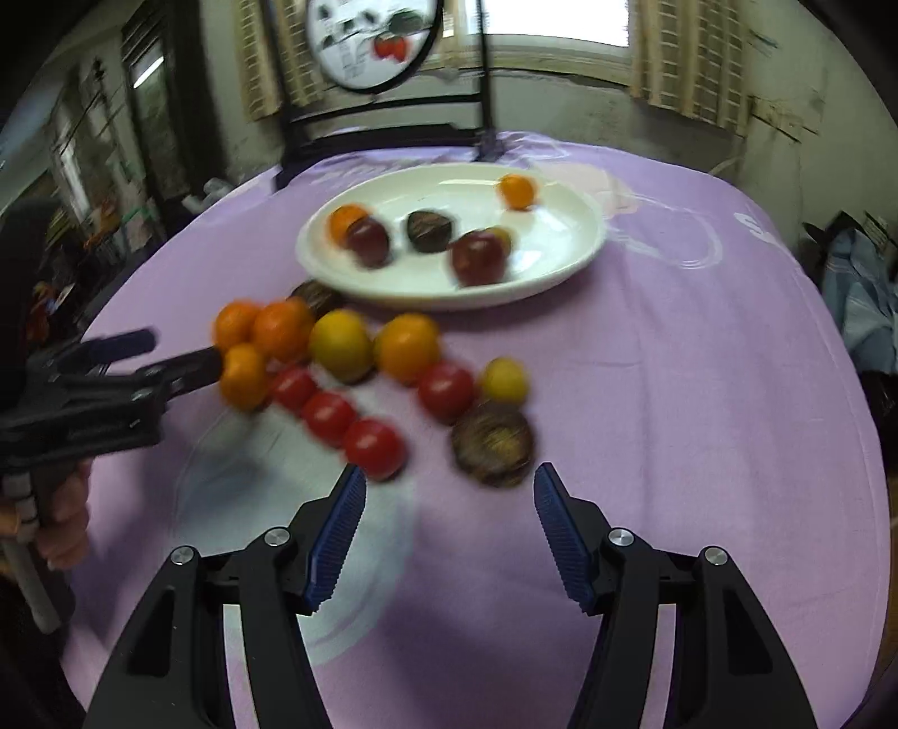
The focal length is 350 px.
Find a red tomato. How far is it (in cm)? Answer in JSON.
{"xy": [372, 444], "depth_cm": 15.0}
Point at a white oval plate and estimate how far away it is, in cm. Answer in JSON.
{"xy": [559, 234], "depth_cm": 27.1}
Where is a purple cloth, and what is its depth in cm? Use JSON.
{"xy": [696, 401], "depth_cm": 16.8}
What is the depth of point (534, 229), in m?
0.281
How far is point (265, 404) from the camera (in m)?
0.195
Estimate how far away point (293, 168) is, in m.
0.472
